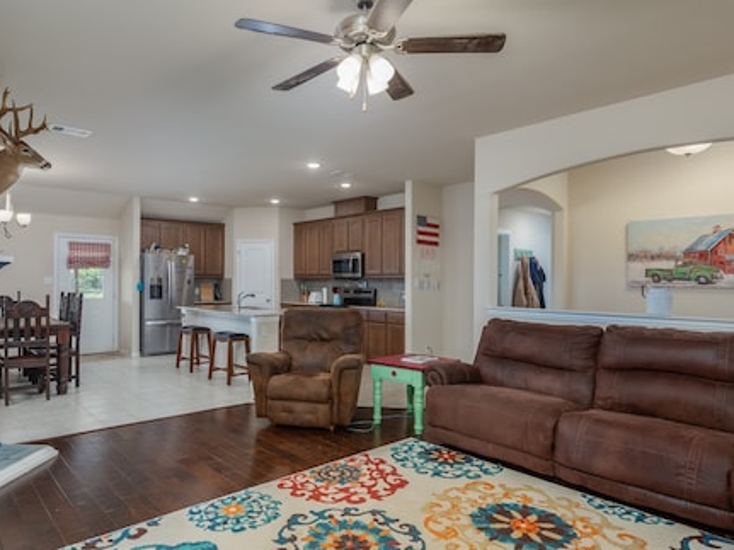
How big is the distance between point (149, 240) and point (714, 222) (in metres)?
7.61

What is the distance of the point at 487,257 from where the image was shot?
451 cm

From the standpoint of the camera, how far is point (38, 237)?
6.73 meters

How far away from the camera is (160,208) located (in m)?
7.68

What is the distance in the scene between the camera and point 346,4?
2279 mm

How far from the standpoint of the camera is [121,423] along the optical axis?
12.4 ft

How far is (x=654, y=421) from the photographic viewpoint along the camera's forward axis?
115 inches

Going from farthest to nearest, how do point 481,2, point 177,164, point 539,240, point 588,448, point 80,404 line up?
point 539,240, point 177,164, point 80,404, point 588,448, point 481,2

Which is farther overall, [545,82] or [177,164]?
[177,164]

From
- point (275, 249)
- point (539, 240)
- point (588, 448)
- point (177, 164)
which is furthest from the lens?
point (275, 249)

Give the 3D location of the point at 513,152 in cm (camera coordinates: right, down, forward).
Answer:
(126, -109, 436)

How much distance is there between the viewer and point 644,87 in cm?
353

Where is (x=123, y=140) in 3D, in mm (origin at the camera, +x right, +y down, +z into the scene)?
(-2357, -1295, 4172)

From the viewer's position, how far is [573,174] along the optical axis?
19.5 ft

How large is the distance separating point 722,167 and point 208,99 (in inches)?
188

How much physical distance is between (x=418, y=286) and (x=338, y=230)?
191cm

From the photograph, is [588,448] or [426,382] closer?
[588,448]

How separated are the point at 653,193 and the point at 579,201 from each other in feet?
2.38

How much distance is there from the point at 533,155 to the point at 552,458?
8.21 ft

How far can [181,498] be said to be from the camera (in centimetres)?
253

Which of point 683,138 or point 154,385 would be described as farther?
point 154,385

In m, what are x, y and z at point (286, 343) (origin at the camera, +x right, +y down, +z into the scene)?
(-0.81, 0.67, 4.41)

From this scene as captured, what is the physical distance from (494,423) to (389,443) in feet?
2.83
